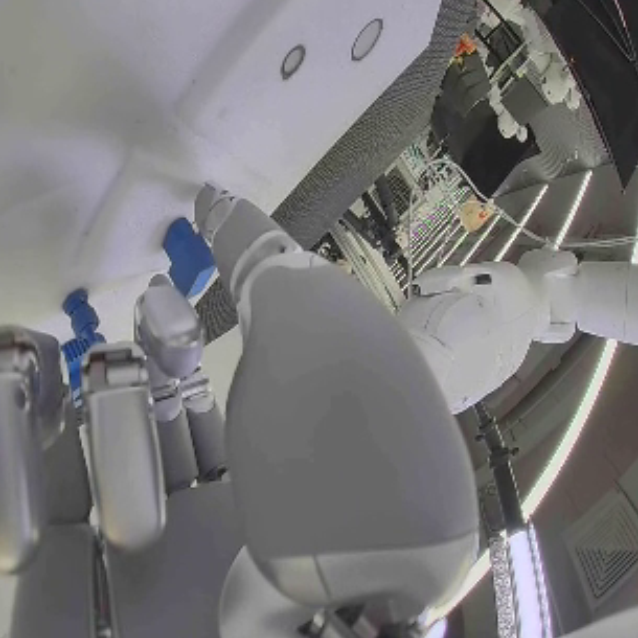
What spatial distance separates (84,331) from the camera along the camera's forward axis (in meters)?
0.10

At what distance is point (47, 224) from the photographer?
6.3 cm

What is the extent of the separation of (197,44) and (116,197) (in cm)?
5.5

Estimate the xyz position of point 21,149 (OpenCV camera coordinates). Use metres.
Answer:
(-0.073, -0.036, 0.040)

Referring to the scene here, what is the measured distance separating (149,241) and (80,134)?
0.07 metres

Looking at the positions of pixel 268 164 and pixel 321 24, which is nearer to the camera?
pixel 321 24

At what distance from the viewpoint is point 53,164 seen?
52 mm

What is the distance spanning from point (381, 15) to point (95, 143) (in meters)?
0.14

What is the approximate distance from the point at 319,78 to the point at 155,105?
8.8cm

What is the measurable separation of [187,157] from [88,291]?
0.251 ft

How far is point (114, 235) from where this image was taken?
9.9cm

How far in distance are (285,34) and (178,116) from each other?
48mm

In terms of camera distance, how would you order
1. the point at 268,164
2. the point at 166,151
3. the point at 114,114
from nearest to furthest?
the point at 114,114
the point at 166,151
the point at 268,164

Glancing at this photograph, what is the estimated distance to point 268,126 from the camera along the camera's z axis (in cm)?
12.9

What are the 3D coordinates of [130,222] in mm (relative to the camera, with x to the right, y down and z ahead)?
(-80, -34, 102)

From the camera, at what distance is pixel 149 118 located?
7.2cm

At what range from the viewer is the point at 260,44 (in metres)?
0.08

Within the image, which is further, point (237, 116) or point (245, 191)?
point (245, 191)

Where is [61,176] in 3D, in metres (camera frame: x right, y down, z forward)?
(-0.076, -0.036, 0.057)

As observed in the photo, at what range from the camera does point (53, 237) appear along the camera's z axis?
0.07m

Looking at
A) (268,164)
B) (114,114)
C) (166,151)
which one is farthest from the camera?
(268,164)

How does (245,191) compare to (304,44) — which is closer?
(304,44)

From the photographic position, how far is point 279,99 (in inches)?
4.61
